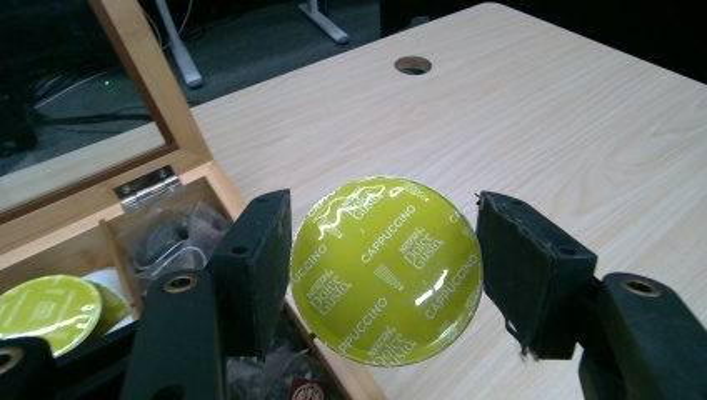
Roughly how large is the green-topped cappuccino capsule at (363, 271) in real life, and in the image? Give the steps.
Actual size ≈ 4.5 cm
Opposite edges: (290, 271), (481, 271)
Apparent size = 481 - 290 = 191 px
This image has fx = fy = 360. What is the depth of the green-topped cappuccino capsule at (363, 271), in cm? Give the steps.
Depth = focal length * actual size / apparent size = 360 * 4.5 / 191 = 8.5 cm
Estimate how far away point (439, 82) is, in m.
0.454
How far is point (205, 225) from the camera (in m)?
0.230
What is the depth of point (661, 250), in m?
0.287
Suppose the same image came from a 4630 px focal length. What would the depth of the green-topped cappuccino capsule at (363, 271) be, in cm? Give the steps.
Depth = focal length * actual size / apparent size = 4630 * 4.5 / 191 = 109.1 cm
